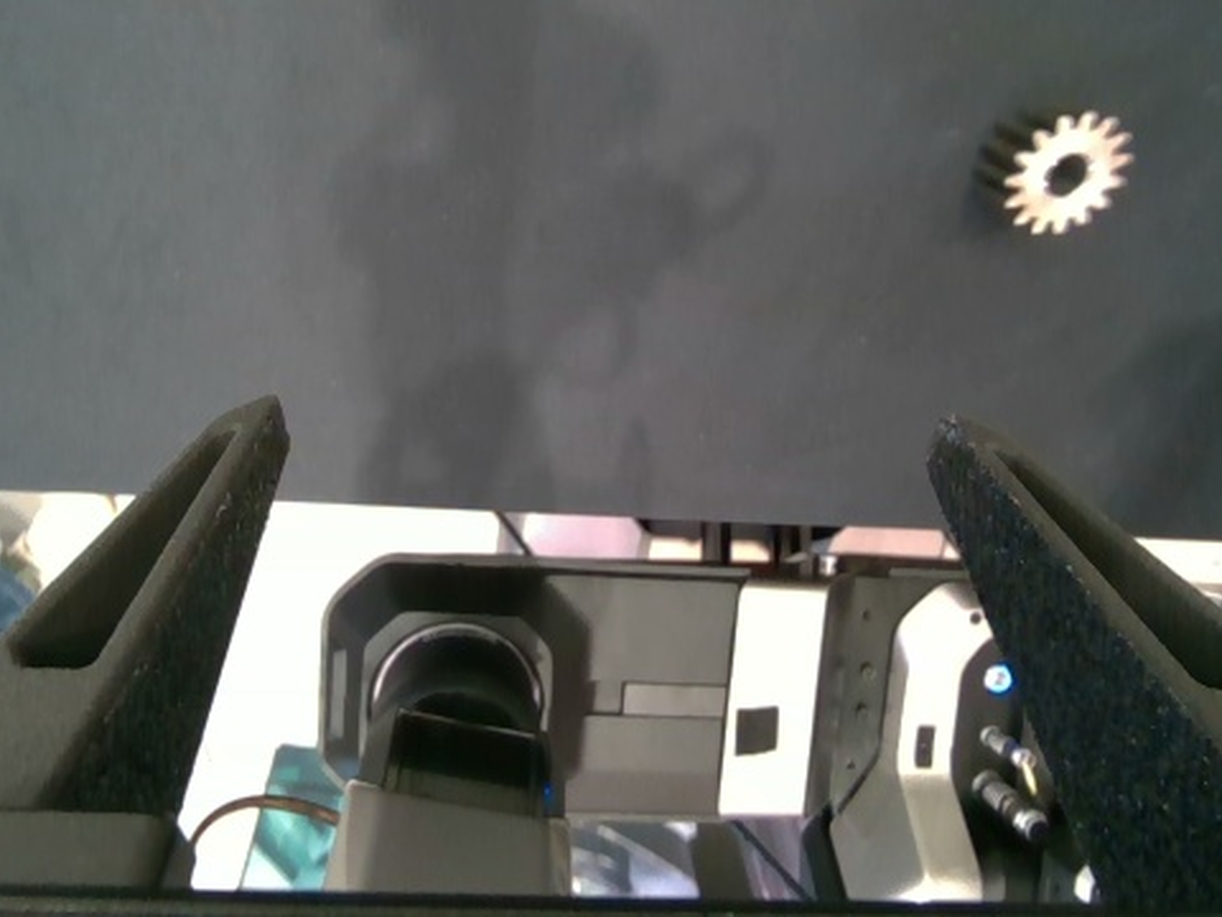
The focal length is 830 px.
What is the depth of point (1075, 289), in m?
0.336
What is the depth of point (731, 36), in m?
0.282
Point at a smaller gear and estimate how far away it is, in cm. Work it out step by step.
Position in the image: (1057, 161)
Opposite edges: (1051, 123), (1074, 225)
Size in the image = sqrt((1074 - 1051)^2 + (225 - 123)^2) = 105 px
Actual size ≈ 3.8 cm
Distance from the camera = focal length * actual size / size in the image = 830 * 3.8 / 105 = 30.0 cm
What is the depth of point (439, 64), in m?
0.284
